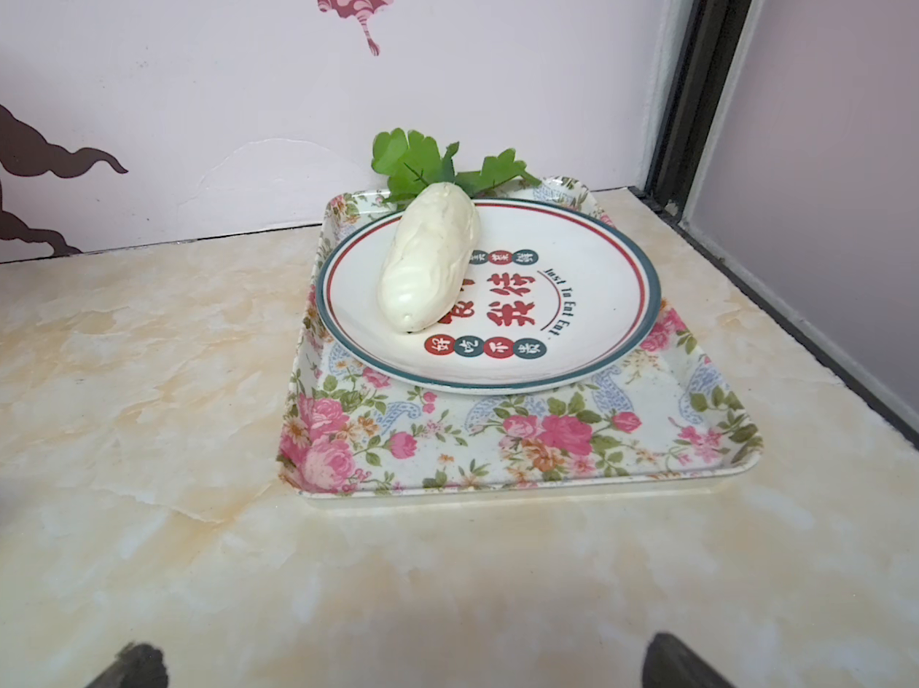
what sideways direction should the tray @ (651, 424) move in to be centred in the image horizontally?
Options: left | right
left
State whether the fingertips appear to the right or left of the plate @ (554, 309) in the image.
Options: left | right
left
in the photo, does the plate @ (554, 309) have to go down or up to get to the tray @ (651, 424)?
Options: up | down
down
